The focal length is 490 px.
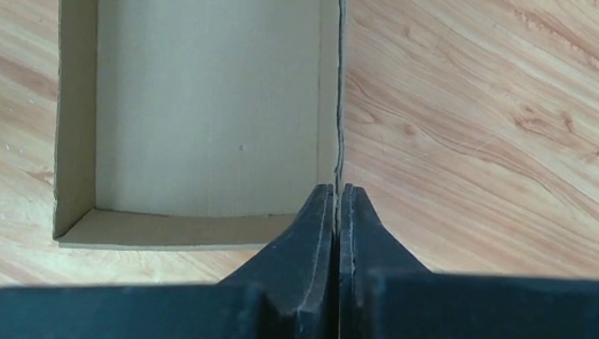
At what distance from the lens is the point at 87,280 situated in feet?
1.336

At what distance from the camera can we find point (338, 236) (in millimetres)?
103

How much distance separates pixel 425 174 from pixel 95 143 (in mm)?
269

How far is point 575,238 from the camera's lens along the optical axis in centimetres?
41.3

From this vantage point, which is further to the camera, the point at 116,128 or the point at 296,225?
the point at 116,128

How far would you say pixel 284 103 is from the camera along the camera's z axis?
0.399 meters

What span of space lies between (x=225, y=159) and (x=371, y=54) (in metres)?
0.149

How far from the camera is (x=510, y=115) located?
40.8 cm

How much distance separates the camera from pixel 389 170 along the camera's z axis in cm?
40.8

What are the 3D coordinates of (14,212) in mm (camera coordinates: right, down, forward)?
(-223, 33, 404)

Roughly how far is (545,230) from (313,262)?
389 mm

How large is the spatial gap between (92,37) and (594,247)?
45.6 cm

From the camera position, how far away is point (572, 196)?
0.412 metres

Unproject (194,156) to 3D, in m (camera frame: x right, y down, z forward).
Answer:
(-0.084, -0.011, 0.402)

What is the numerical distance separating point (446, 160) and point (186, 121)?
217 mm

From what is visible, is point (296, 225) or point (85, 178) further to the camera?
point (85, 178)

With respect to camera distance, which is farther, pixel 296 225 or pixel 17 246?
pixel 17 246

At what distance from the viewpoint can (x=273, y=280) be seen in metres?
0.080

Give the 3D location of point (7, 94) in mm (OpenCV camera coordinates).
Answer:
(-229, -60, 400)

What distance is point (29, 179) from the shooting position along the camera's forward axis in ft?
1.322

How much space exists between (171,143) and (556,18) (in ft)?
1.129
